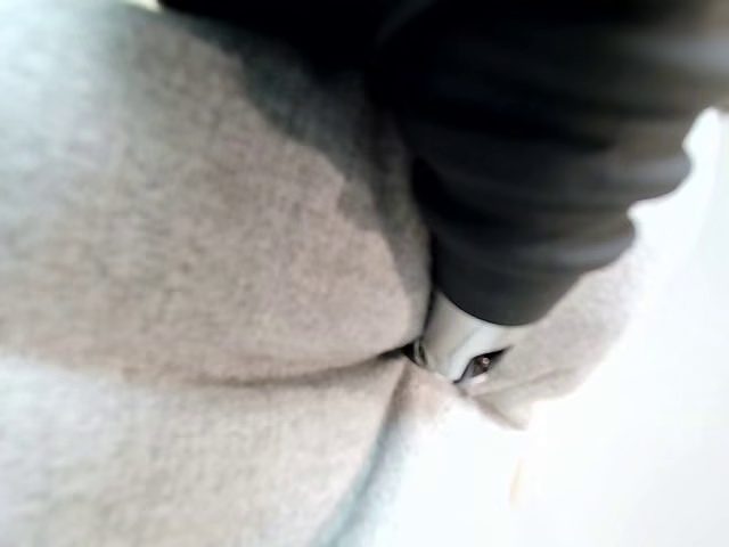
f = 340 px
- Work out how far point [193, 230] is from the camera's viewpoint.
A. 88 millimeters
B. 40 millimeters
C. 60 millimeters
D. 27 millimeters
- C. 60 millimeters
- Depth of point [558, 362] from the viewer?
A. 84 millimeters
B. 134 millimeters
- A. 84 millimeters
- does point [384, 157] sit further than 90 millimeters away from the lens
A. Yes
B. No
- B. No
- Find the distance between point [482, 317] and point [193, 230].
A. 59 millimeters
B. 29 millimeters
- A. 59 millimeters
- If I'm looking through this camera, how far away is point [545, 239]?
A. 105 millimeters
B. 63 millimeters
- B. 63 millimeters
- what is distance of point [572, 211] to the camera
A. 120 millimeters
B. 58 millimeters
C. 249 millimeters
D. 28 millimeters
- B. 58 millimeters
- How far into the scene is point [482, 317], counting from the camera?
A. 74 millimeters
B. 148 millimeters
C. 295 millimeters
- A. 74 millimeters
